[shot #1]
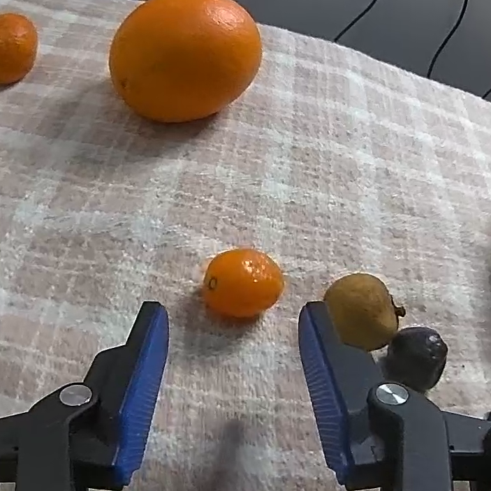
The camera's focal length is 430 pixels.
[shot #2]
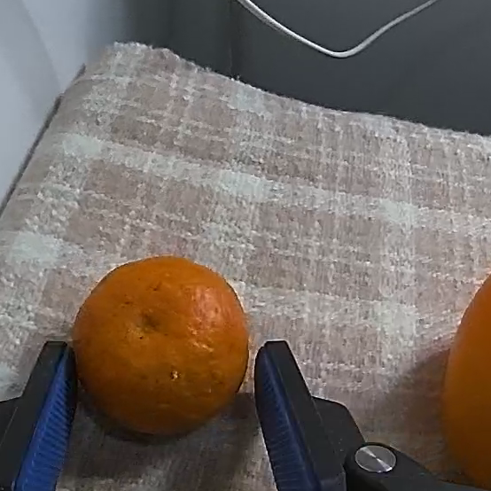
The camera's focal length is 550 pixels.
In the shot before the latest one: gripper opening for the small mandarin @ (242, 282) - 2.8 centimetres
